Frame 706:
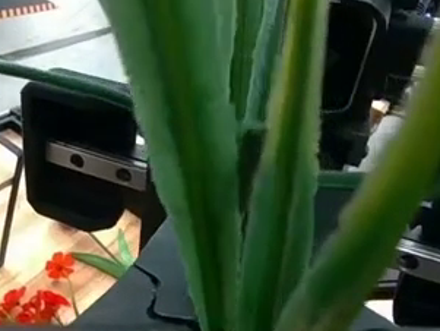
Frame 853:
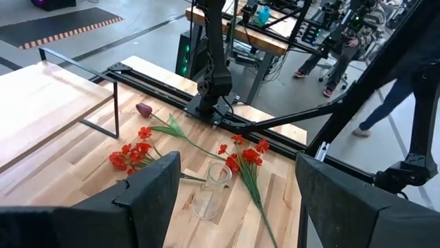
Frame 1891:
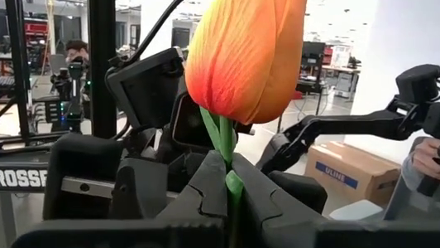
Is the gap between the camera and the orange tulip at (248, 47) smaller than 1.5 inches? no
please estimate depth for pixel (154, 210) approximately 6 inches
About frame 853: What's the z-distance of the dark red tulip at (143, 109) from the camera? approximately 26 inches
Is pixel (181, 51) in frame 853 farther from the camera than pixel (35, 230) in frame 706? yes
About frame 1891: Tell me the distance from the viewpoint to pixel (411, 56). approximately 102 inches
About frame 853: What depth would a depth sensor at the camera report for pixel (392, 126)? approximately 116 inches
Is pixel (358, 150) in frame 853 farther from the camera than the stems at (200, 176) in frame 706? yes
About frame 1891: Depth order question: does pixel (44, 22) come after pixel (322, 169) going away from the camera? yes
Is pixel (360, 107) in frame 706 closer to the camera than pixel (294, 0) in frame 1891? no
